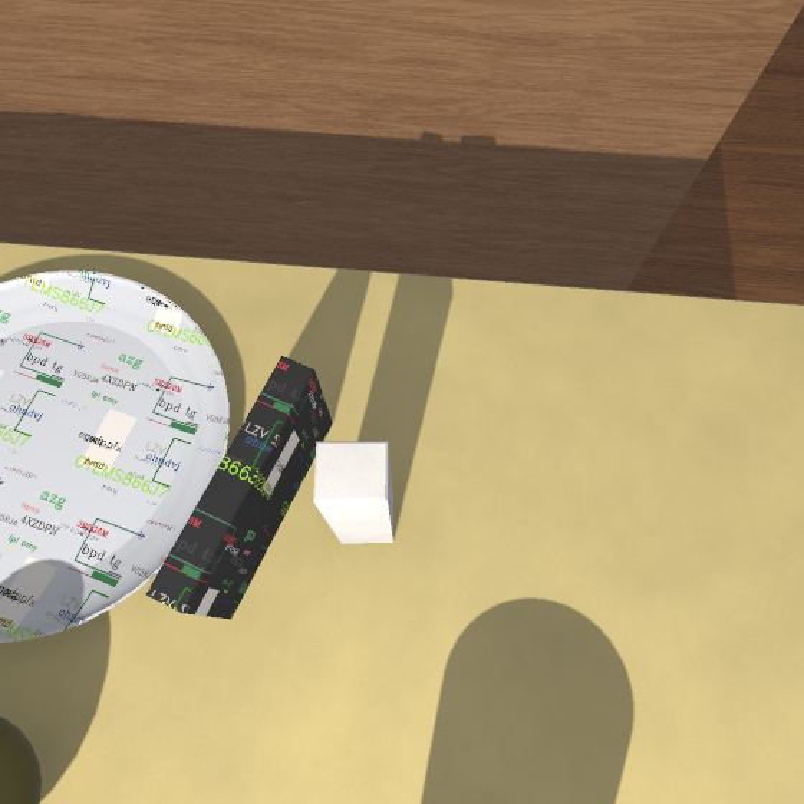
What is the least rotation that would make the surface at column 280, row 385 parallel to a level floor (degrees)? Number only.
0
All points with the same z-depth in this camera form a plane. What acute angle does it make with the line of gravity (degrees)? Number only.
69
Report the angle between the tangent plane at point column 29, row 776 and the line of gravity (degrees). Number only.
4
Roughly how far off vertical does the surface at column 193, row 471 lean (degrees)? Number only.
71
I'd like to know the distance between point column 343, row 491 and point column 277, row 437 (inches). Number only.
2
